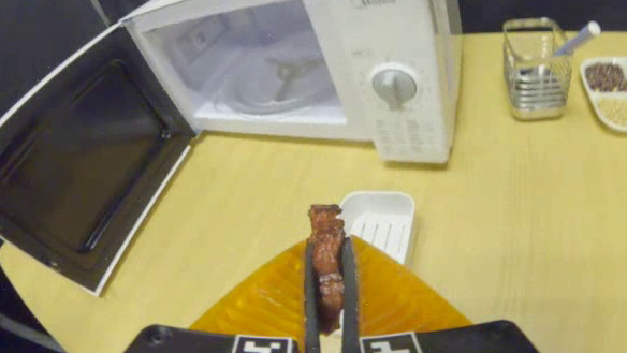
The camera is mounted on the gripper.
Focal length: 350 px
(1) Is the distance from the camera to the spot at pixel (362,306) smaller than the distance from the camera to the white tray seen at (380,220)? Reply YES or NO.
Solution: YES
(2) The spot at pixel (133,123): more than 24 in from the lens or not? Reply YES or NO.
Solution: NO
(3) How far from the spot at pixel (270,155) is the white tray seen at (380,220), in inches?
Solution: 8.2 in
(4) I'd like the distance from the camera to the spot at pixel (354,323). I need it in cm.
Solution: 8.7 cm
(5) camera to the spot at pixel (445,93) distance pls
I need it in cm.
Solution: 28.5 cm
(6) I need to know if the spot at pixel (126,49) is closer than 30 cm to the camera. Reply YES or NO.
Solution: NO
